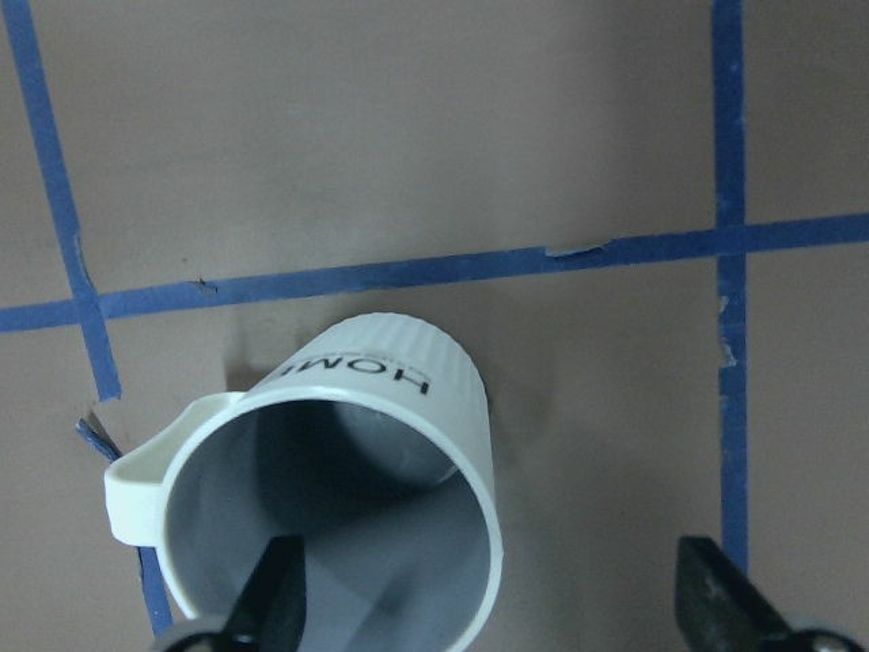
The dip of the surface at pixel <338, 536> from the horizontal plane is 84°.
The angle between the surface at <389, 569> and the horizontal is 84°.
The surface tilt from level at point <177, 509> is 86°.
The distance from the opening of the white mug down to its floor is 9 centimeters.
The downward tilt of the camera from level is 76°.
